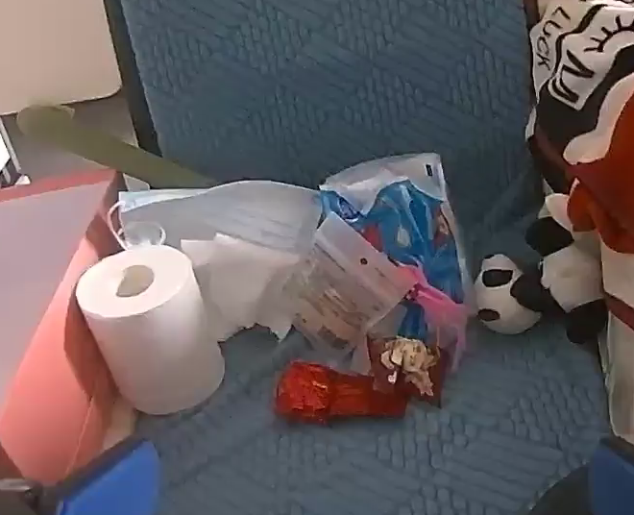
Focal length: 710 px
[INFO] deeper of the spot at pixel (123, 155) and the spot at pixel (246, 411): The spot at pixel (123, 155).
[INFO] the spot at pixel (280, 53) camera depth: 62.6 centimetres.
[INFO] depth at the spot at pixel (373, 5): 59.8 centimetres.
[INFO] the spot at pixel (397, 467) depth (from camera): 48.5 centimetres.
